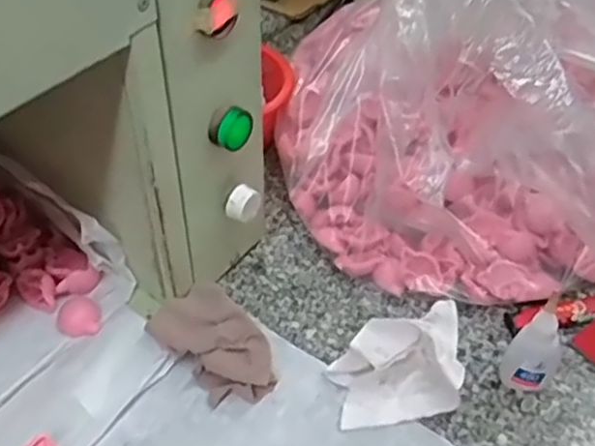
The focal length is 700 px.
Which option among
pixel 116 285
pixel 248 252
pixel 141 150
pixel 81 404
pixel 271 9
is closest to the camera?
pixel 141 150

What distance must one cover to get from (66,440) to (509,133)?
380 mm

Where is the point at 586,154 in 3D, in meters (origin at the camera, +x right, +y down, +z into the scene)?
(0.191, -0.045, 0.463)

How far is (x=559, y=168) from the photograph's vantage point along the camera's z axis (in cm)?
51.5

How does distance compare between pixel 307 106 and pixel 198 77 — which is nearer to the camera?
pixel 198 77

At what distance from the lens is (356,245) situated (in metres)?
0.543

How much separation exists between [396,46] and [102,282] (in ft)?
0.893

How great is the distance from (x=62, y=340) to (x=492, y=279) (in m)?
0.311

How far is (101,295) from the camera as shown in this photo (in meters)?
0.507

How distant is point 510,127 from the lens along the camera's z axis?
53.2 centimetres

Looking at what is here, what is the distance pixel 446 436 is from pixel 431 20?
0.289 metres

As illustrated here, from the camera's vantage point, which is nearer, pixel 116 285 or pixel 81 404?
pixel 81 404

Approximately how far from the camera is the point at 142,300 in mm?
517

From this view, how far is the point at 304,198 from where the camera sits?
1.865 ft

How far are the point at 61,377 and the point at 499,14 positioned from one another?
37.0 cm

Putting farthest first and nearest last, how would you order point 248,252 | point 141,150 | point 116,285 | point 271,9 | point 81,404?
1. point 271,9
2. point 248,252
3. point 116,285
4. point 81,404
5. point 141,150

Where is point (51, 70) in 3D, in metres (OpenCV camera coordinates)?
(-0.110, -0.068, 0.314)

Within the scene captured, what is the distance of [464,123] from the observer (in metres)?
0.576

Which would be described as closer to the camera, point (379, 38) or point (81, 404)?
point (81, 404)

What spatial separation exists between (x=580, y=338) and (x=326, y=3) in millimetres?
544

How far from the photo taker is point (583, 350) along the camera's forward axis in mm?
503

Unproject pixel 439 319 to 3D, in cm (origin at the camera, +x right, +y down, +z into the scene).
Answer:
(10.4, 7.1, 51.5)

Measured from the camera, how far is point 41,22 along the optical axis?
302mm
